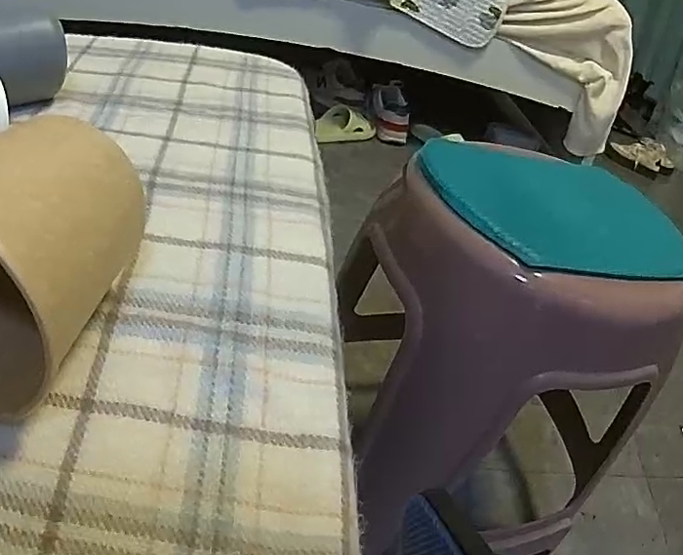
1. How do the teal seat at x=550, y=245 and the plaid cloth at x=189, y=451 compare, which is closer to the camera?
the plaid cloth
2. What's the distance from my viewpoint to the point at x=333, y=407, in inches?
8.7in
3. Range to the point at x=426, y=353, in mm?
501mm
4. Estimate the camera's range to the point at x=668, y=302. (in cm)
48.9cm
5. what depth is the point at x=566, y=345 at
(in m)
0.456m
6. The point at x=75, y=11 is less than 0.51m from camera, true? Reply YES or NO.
NO
